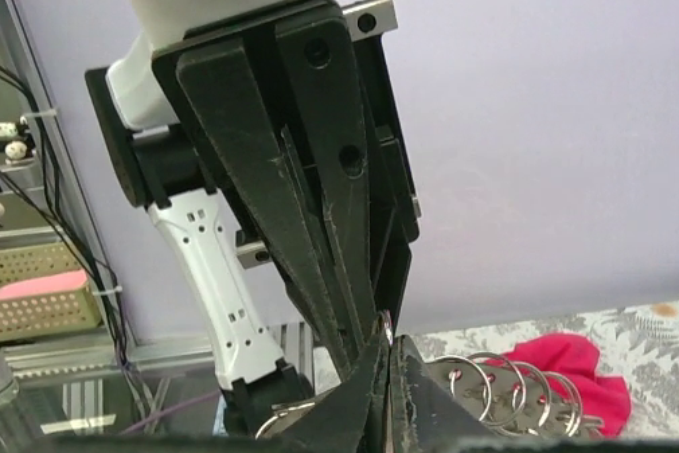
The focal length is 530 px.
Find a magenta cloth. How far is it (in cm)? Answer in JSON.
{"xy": [570, 355], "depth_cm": 67.0}
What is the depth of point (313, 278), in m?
0.167
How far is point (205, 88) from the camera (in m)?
0.150
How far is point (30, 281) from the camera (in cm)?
99.7
